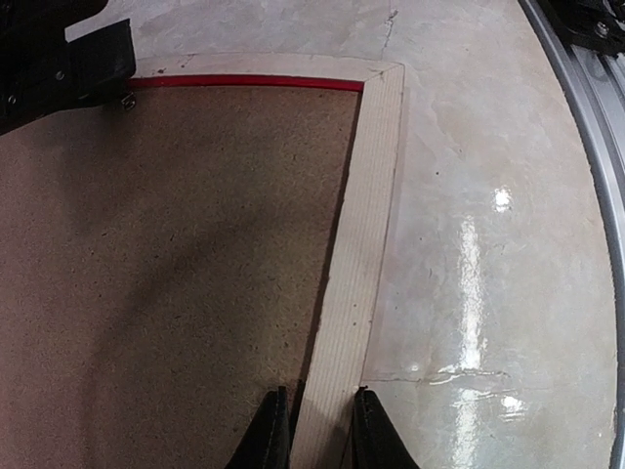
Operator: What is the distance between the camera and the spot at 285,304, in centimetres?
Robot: 11.8 centimetres
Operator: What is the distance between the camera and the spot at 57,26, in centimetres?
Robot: 7.5 centimetres
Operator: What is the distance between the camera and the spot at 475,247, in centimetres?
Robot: 12.2 centimetres
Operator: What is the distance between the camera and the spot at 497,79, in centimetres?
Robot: 15.0 centimetres
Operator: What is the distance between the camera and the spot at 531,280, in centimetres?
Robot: 11.5 centimetres
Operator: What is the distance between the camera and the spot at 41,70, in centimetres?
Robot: 8.2 centimetres
